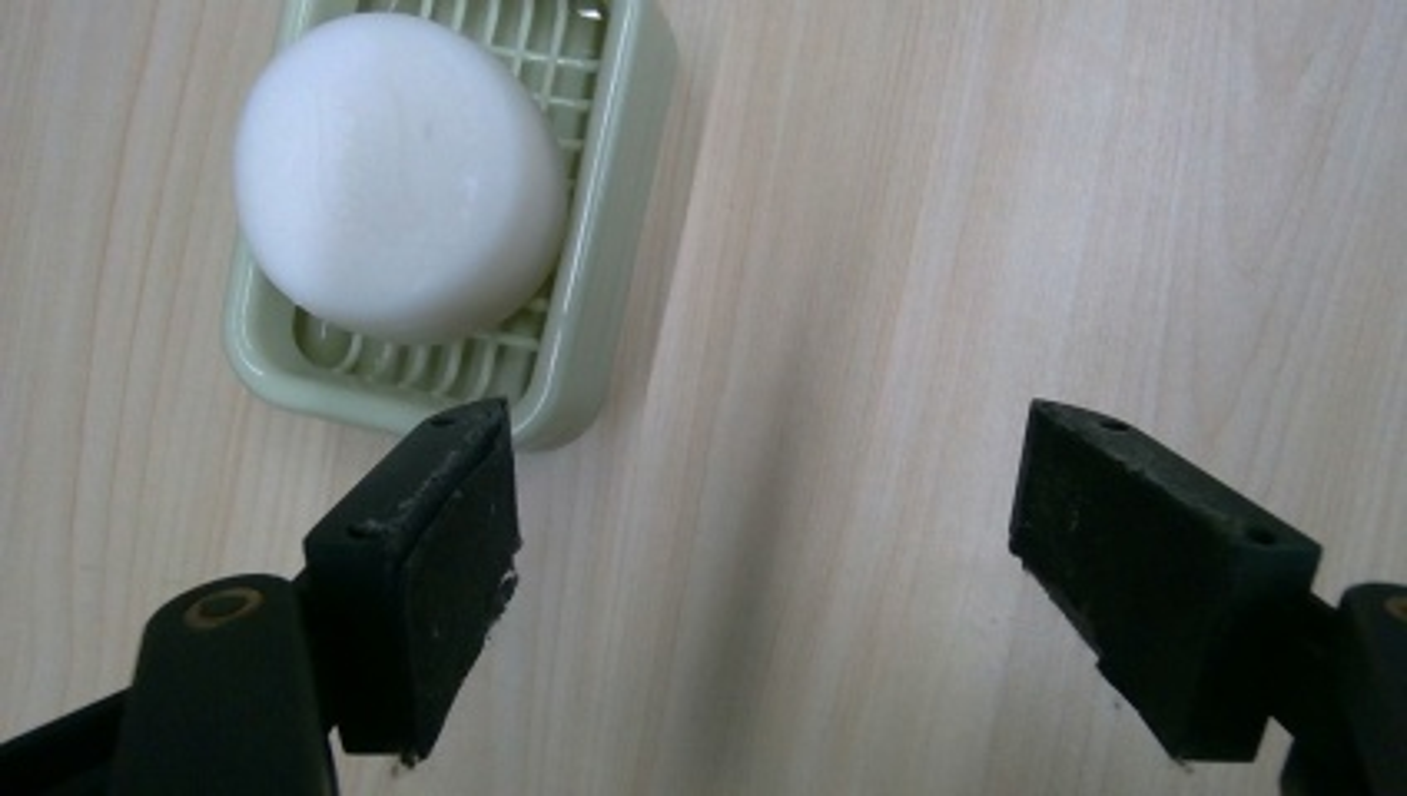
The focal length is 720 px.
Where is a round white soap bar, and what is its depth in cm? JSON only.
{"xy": [396, 157], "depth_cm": 14.0}
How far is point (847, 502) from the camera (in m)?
0.181
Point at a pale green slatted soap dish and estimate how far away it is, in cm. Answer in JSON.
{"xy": [582, 48], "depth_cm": 18.0}
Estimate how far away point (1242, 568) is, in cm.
6.4
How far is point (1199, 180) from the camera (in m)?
0.172
